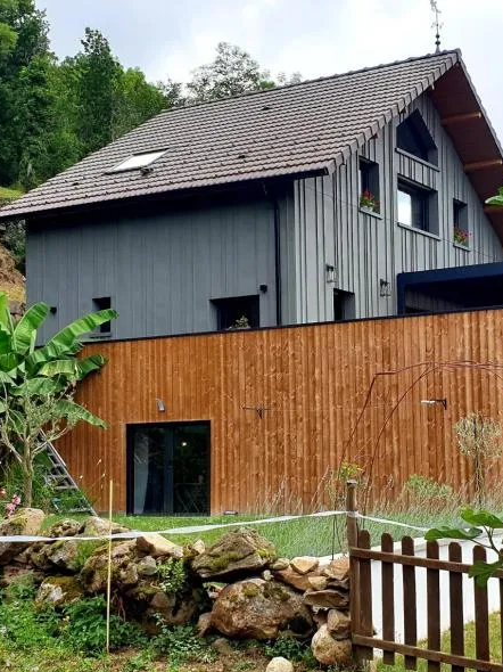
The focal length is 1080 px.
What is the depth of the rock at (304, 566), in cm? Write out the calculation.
Edge pixels: (289, 564), (319, 562)
True span: about 20.5 cm
Apparent span = sqrt((319 - 289)^2 + (564 - 562)^2) = 30 px
Distance = focal length * true span / apparent span = 1080 * 20.5 / 30 = 738.0 cm
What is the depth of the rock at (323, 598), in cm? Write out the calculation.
Edge pixels: (304, 599), (349, 599)
True span: about 30.3 cm
Apparent span = 349 - 304 = 45 px
Distance = focal length * true span / apparent span = 1080 * 30.3 / 45 = 727.2 cm
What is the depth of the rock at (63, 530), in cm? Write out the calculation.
Edge pixels: (49, 530), (82, 526)
True span: about 28.3 cm
Apparent span = sqrt((82 - 49)^2 + (530 - 526)^2) = 33 px
Distance = focal length * true span / apparent span = 1080 * 28.3 / 33 = 926.2 cm
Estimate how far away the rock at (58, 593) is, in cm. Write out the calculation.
Edge pixels: (36, 592), (82, 592)
True span: about 36.3 cm
Apparent span = 82 - 36 = 46 px
Distance = focal length * true span / apparent span = 1080 * 36.3 / 46 = 852.3 cm
